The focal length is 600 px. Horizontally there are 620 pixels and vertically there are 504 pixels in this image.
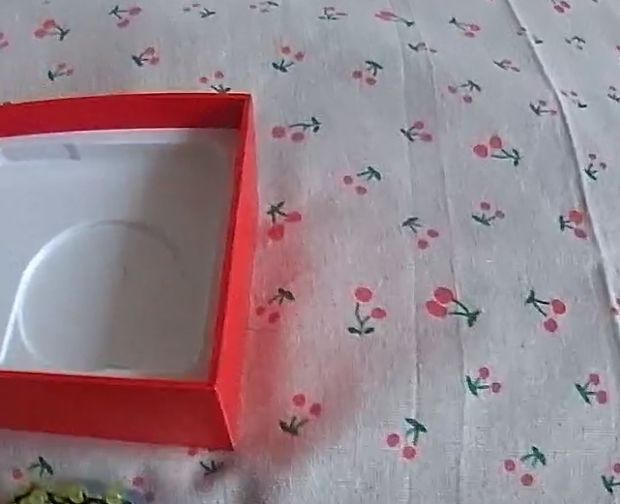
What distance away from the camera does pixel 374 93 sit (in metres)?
0.24

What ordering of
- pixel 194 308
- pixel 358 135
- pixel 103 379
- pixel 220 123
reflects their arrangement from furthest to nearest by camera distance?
1. pixel 358 135
2. pixel 220 123
3. pixel 194 308
4. pixel 103 379

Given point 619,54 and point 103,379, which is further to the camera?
point 619,54

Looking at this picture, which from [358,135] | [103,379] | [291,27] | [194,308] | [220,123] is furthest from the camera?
[291,27]

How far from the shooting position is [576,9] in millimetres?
292

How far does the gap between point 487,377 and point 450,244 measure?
5.0 cm

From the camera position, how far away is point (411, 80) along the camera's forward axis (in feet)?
0.80

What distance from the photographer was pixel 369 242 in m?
0.21

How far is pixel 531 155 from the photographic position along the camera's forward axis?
0.23 m

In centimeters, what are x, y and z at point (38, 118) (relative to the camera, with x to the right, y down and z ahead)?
(-8.5, -4.8, 17.7)

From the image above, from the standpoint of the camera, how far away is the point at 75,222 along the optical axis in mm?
173

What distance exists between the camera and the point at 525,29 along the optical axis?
276 millimetres

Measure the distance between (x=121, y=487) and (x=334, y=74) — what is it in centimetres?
18.0

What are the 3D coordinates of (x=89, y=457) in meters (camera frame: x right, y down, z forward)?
(-0.068, 0.062, 0.165)

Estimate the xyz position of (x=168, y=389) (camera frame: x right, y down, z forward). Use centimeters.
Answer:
(-3.1, 3.0, 12.5)

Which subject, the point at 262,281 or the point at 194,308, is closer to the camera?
the point at 194,308

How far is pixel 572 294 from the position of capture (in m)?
0.20

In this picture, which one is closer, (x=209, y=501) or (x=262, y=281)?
(x=209, y=501)

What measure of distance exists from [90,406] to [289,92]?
6.06 inches

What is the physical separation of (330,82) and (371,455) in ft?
0.49

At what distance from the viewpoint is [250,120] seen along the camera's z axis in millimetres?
171

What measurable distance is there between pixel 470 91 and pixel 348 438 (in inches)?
6.16

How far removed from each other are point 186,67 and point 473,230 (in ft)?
0.44
